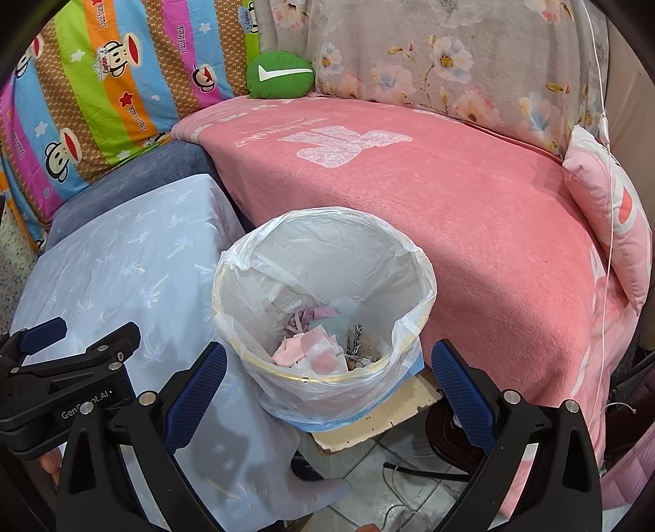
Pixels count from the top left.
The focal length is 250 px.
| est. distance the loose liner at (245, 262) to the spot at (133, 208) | 40.6 centimetres. |
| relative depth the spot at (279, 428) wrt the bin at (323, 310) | -21.4 centimetres. |
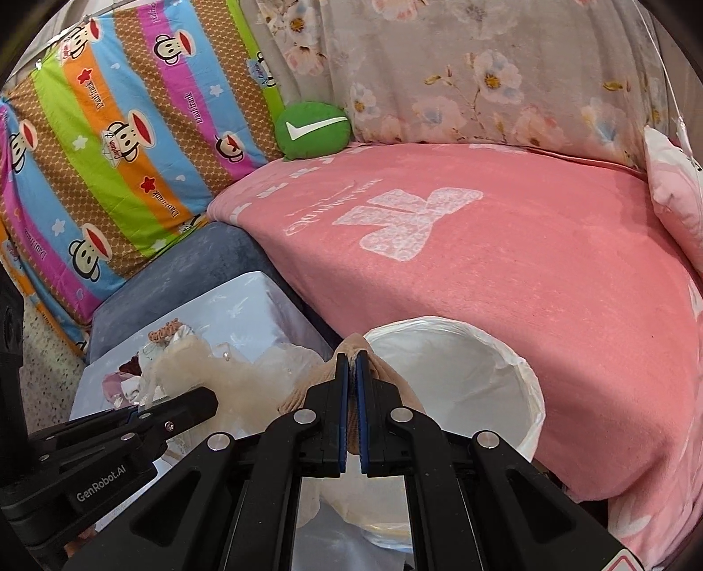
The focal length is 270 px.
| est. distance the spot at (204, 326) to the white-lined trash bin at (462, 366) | 44.9 centimetres. |
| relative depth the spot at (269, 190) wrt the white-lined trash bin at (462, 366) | 54.8 centimetres. |
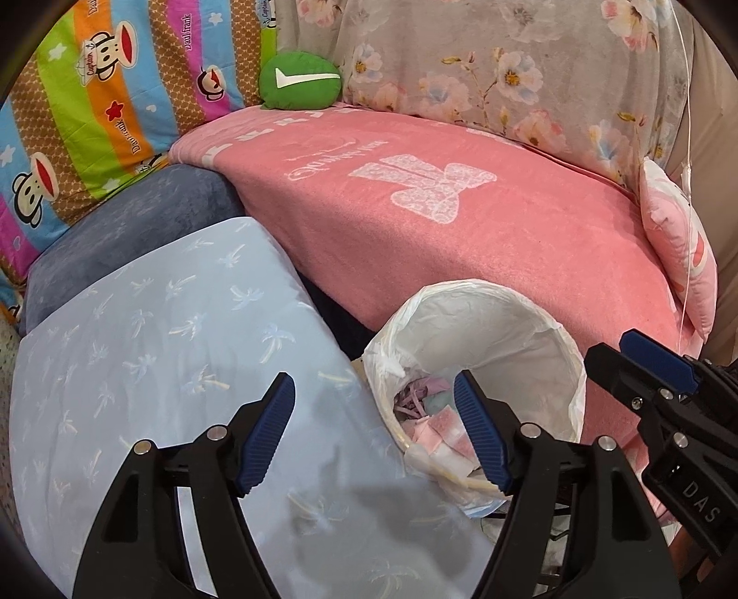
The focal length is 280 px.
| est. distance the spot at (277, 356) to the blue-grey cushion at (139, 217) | 60.2 centimetres. |
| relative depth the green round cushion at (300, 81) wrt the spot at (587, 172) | 23.7 centimetres. |
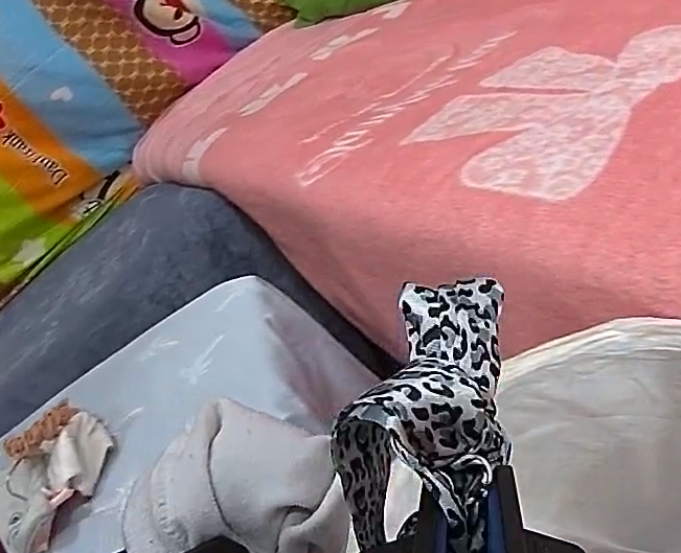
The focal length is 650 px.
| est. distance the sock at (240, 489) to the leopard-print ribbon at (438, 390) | 6.4 centimetres. |
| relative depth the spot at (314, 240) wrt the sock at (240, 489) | 49.9 centimetres. |
